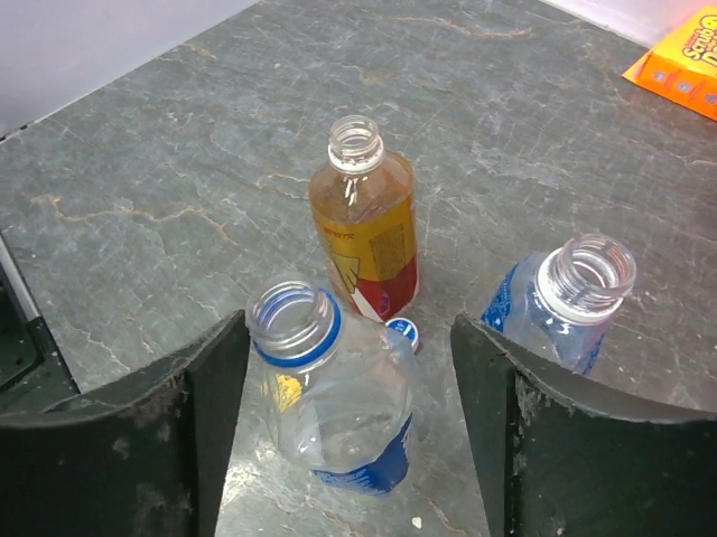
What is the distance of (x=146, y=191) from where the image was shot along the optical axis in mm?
479

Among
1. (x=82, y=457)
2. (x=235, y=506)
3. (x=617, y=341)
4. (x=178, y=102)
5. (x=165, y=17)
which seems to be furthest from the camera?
(x=165, y=17)

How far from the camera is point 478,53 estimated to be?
541mm

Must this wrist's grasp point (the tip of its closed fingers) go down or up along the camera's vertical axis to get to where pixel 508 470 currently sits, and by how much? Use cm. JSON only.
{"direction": "down", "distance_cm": 2.8}

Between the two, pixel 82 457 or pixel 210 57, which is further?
pixel 210 57

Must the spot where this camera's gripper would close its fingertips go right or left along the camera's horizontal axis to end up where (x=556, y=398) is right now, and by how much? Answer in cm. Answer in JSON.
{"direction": "right", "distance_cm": 3.8}

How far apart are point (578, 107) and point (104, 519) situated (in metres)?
0.545

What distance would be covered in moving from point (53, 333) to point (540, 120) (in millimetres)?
535

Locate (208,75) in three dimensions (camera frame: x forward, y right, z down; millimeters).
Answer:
(573, -194, -256)

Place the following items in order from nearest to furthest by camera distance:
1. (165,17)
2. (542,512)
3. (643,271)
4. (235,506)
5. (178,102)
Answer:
(542,512)
(235,506)
(643,271)
(178,102)
(165,17)

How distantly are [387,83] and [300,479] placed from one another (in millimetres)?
440

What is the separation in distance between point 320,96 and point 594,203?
0.327 metres

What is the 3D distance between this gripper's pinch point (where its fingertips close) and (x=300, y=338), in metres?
0.020

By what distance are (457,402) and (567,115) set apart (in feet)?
1.112

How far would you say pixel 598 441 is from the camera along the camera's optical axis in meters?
0.062

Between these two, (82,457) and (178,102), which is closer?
(82,457)

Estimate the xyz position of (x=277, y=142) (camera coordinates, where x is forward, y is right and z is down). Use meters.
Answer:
(0.497, -0.090, -0.145)

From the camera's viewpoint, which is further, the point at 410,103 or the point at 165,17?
the point at 165,17

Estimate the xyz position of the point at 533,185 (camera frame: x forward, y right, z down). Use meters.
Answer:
(0.432, 0.175, -0.084)

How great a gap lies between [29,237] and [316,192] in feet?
1.245

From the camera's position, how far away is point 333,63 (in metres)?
0.559

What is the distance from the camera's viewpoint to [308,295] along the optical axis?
0.161m

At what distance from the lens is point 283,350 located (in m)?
0.156

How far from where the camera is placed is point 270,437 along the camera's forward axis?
337mm

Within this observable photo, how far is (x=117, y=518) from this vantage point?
0.069 m

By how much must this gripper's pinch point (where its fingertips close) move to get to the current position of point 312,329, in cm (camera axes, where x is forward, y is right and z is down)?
(0.7, -1.4, 0.4)

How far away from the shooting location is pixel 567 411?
7.1cm
